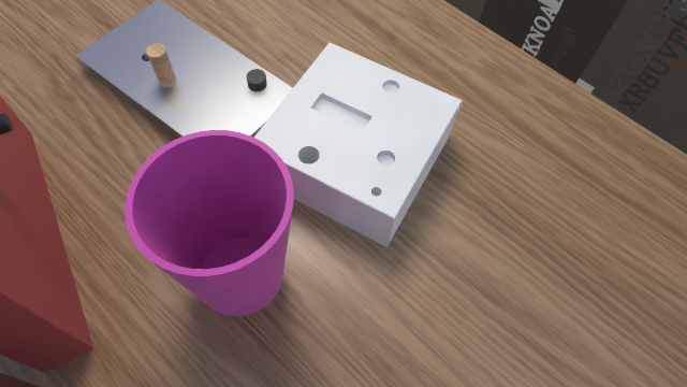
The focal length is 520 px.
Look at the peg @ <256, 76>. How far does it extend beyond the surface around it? 0.8 centimetres
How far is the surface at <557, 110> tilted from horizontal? 0°
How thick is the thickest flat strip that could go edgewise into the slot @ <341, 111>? 1.4 centimetres
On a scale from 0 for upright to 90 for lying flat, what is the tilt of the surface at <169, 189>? 7°
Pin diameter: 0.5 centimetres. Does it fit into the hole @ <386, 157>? yes
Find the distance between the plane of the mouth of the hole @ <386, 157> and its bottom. 0.5 centimetres
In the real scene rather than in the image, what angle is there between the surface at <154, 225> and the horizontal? 83°
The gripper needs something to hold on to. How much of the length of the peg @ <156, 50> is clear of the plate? 2.9 centimetres
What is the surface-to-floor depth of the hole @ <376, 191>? 0.5 centimetres
